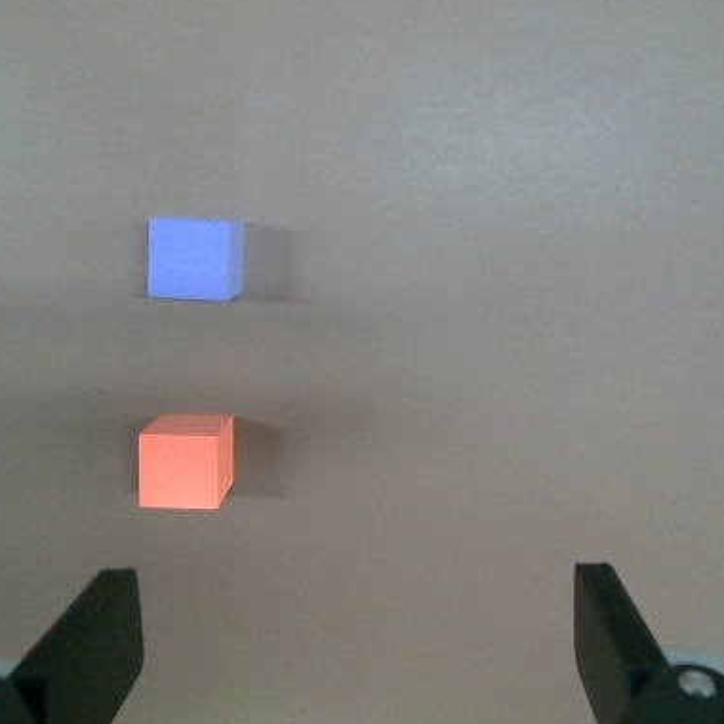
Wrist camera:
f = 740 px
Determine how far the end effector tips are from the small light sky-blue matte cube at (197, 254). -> Estimated at 16.8in.
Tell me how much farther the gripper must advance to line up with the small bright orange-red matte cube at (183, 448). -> About 16.0in, forward only.
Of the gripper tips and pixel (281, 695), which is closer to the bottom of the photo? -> Pixel (281, 695) is closer to the bottom edge than the gripper tips.
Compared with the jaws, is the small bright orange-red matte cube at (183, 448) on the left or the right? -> The small bright orange-red matte cube at (183, 448)? left.
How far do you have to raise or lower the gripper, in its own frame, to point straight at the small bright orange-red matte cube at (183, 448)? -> Shift 3.8in down.
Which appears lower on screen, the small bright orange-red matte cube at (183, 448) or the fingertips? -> The fingertips are lower in the photo.
